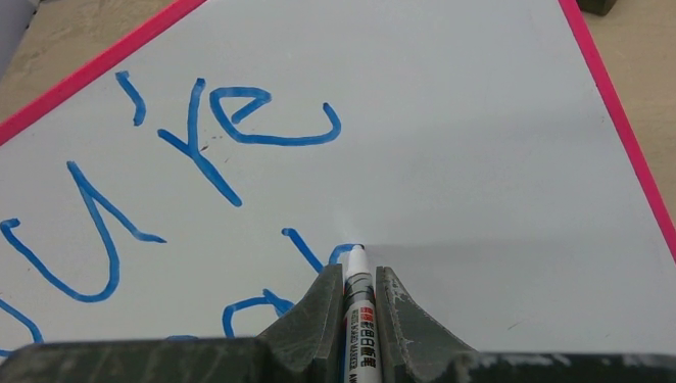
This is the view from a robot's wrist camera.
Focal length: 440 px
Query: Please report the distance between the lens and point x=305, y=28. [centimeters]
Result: 16.0 centimeters
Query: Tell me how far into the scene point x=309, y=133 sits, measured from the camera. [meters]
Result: 0.163 meters
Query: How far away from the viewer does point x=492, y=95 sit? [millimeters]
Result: 160 millimeters
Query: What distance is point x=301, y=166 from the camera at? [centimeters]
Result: 16.4 centimeters
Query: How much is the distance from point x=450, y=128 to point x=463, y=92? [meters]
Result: 0.014 meters
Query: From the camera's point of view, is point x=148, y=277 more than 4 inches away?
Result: yep
